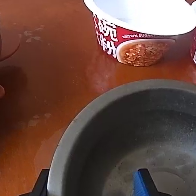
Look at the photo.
The camera sees the surface at column 24, row 28 at a depth of 240 mm.
Checking the surface at column 132, row 165 against the surface at column 76, row 97, the farther from the camera turns out to be the surface at column 76, row 97.
In this image, the depth of the round wooden table at column 44, row 15 is roughly 257 mm.
The surface at column 59, row 90 and the surface at column 4, row 155 differ in depth, and the closer of them is the surface at column 4, row 155.
Measured in 3D, the distance from the surface at column 115, row 147 to the round wooden table at column 44, row 15 is 192 mm.
The depth at the large steel bowl at column 172, row 125 is 151 mm.
Measured from the camera, the farther of the surface at column 115, row 147 and the surface at column 112, row 25 is the surface at column 112, row 25.
Taking depth into account, the large steel bowl at column 172, row 125 and the surface at column 59, row 90 are 96 mm apart.
